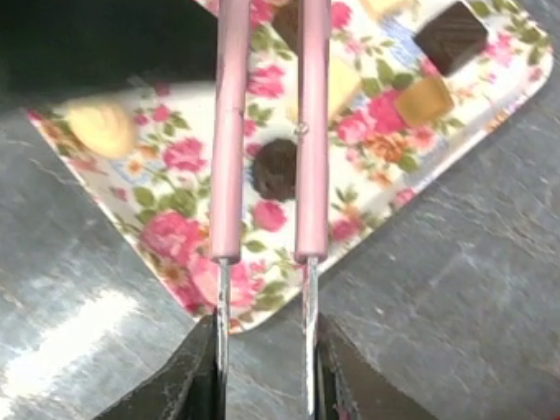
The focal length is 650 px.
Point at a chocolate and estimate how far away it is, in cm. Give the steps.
Location: (452, 40)
Edges: (429, 59), (477, 18)
Apparent size = sqrt((477 - 429)^2 + (59 - 18)^2) = 63 px
Actual size: about 2.8 cm
Depth = focal length * actual size / apparent size = 650 * 2.8 / 63 = 28.9 cm
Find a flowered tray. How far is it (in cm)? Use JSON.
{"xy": [152, 193], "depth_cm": 30.8}
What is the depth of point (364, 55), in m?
0.316
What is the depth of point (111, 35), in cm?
17.2
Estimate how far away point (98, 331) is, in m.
0.300
